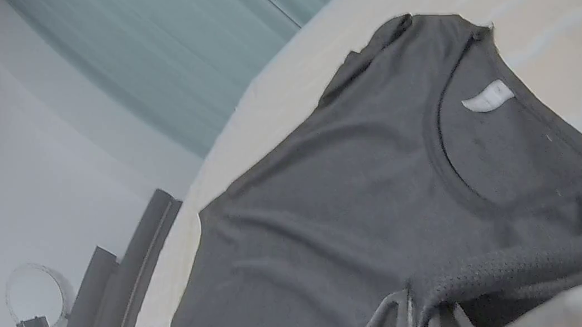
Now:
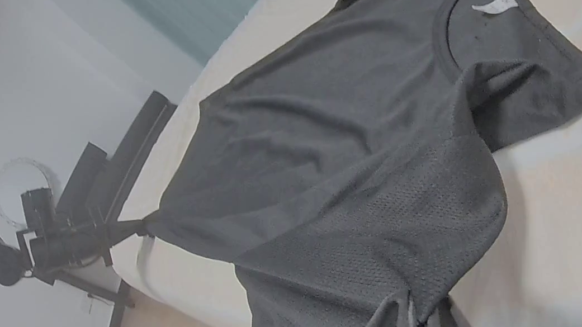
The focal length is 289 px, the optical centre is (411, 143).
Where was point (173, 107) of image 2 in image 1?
[178, 204]
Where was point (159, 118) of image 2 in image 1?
[164, 217]
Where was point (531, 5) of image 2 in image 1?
[529, 92]
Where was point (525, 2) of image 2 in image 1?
[521, 89]
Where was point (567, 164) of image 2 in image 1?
out of view
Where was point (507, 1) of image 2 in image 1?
[501, 90]
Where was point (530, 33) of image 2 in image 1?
[535, 130]
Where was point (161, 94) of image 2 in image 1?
[164, 192]
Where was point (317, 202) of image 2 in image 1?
out of view
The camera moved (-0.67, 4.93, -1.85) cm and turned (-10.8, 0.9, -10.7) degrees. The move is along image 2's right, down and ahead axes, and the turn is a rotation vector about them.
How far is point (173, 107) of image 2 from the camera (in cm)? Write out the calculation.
Match in image 1: (178, 204)
Lens distortion: too large to triangulate
Depth: about 198.9 cm
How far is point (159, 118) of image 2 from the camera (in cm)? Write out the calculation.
Match in image 1: (164, 217)
Lens distortion: too large to triangulate
Depth: about 185.8 cm
